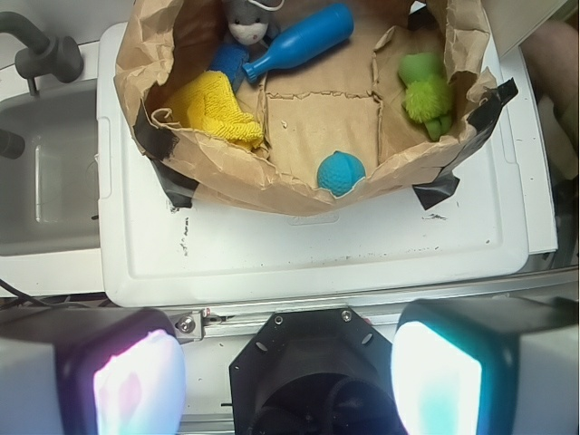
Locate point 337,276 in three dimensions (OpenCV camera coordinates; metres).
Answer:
(0.058, 0.052, 0.280)

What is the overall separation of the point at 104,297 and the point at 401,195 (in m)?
0.321

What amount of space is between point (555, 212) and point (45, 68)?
56.4cm

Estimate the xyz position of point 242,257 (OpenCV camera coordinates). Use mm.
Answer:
(-32, 34, 285)

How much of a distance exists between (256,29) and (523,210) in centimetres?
30.5

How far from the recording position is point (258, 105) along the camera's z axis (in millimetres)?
289

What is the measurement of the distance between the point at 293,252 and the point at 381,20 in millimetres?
254

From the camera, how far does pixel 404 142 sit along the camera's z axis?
0.927 ft

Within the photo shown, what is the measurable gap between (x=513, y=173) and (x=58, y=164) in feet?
1.762

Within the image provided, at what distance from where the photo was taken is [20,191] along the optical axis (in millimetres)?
372

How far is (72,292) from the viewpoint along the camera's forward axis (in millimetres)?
312

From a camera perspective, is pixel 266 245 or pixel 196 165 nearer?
pixel 196 165

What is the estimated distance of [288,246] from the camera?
11.18 inches

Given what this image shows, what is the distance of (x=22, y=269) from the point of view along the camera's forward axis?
31.8 cm

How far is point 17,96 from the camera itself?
0.335 m

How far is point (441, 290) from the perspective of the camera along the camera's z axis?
27.7cm

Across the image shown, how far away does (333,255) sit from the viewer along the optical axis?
0.923 feet

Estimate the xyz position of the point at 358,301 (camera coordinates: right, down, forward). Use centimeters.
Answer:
(7.8, 7.4, 27.9)

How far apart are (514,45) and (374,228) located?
0.230 m
